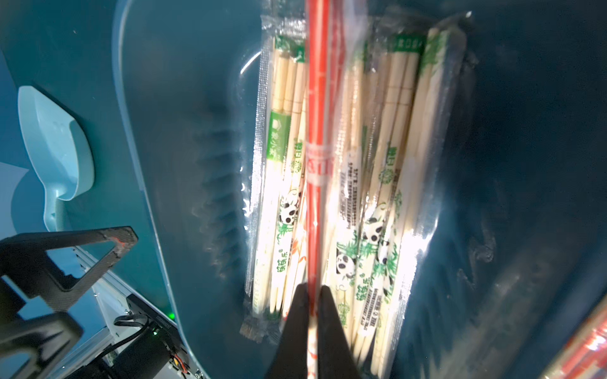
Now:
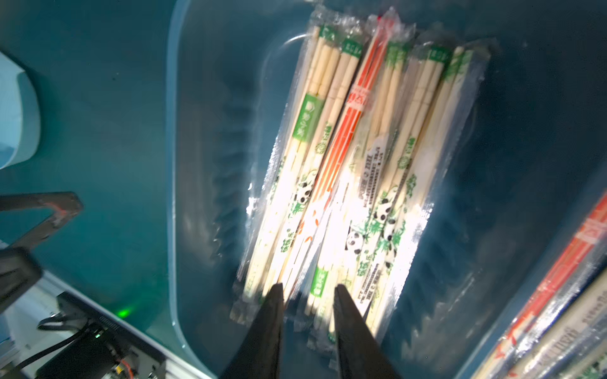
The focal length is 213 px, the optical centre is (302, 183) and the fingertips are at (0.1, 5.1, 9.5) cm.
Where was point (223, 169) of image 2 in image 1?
[214, 192]
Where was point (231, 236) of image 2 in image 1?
[235, 253]
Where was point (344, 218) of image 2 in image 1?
[331, 239]
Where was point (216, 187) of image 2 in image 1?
[212, 208]
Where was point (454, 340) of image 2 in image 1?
out of view
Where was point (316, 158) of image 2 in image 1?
[293, 177]
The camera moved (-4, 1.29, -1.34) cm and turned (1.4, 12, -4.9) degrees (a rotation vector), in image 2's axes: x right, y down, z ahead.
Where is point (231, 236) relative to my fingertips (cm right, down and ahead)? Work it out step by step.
Same point in image 1: (235, 253)
Lens distortion: small
Without the rotation = (235, 253) rotated by (-1.4, -12, 4.9) degrees = (174, 257)
Shift in x = 174 - 231 = -57 px
Pixels from centre = 174 - 302 = -128 px
Depth = (focal length * move right - pixels from centre * move ahead) / shift = (213 * (-4) - (-128) * (-1.34)) / (-57) = (-852 - 171.52) / (-57) = -1023.52 / (-57) = 18.0 cm
Right of the camera ~ -6.0 cm
Down from the camera ~ 4.2 cm
From the fingertips = (right, down, depth) - fingertips = (-6.0, 4.2, 18.0) - (0.1, 5.1, 9.5) = (-6.1, -0.9, 8.5) cm
Between the fingers? no
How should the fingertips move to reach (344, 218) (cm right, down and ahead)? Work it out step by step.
Same point in image 1: (331, 239)
Lens distortion: small
Without the rotation = (331, 239) rotated by (-1.4, -12, 4.9) degrees = (281, 245)
Shift in x = 281 - 344 = -63 px
Pixels from centre = 281 - 302 = -21 px
Depth = (focal length * move right - pixels from centre * move ahead) / shift = (213 * (-4) - (-21) * (-1.34)) / (-63) = (-852 - 28.14) / (-63) = -880.14 / (-63) = 14.0 cm
Right of the camera ~ 2.8 cm
Down from the camera ~ 2.1 cm
From the fingertips = (right, down, depth) - fingertips = (2.8, 2.1, 14.0) - (0.1, 5.1, 9.5) = (2.7, -3.0, 4.5) cm
Between the fingers? no
